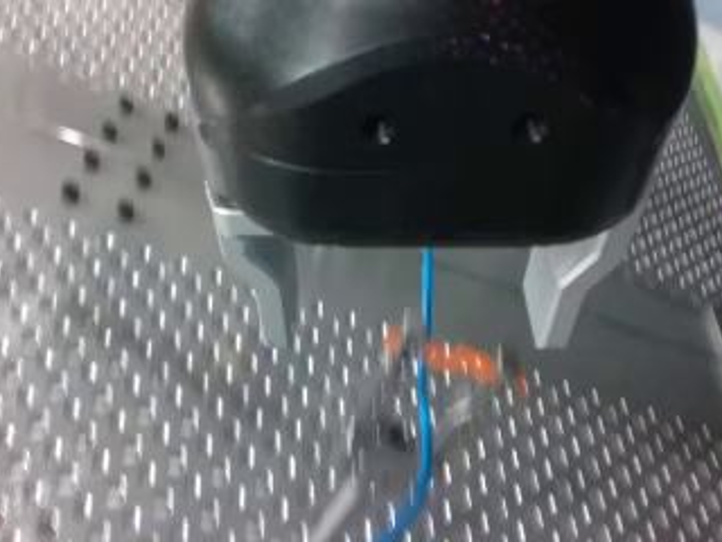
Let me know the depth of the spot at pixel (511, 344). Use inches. The depth is 16.8 in.
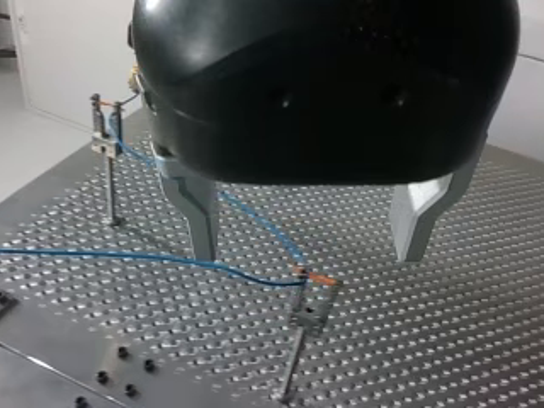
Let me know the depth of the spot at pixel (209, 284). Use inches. The depth is 23.1 in.
